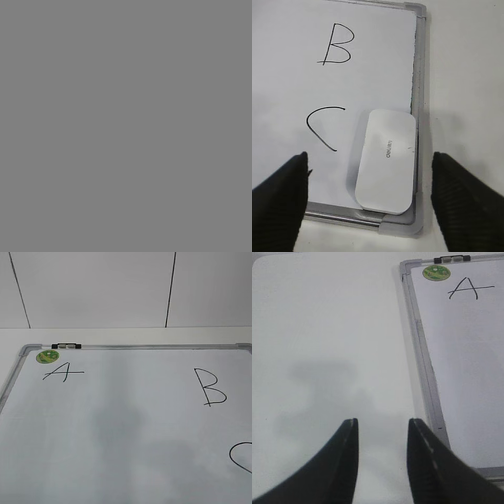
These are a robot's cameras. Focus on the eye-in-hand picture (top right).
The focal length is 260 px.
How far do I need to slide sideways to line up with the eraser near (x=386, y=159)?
Right: 2.2 cm
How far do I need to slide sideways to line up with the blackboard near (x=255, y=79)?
Left: 16.8 cm
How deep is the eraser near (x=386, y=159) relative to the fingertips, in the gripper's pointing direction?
14.3 cm
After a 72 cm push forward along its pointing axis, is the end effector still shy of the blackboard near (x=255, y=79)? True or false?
False
